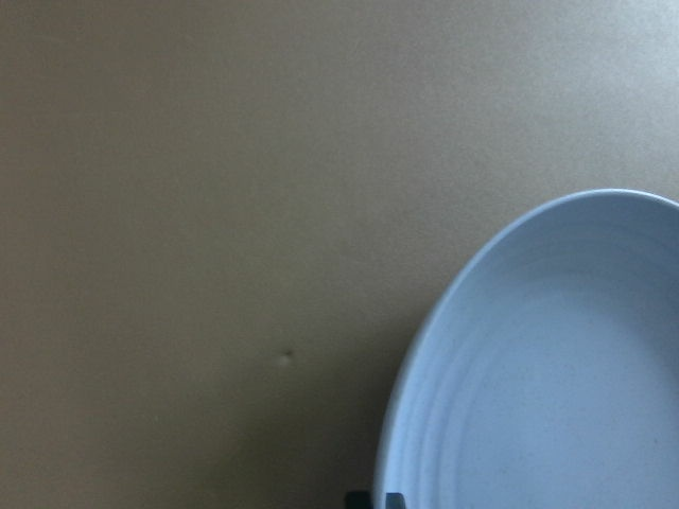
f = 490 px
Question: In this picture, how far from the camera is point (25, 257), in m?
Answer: Close to 0.155m.

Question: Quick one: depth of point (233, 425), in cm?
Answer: Approximately 16.7cm.

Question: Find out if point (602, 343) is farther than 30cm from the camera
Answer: no

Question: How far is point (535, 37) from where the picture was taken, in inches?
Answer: Around 9.3in.

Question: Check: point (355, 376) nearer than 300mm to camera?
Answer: yes

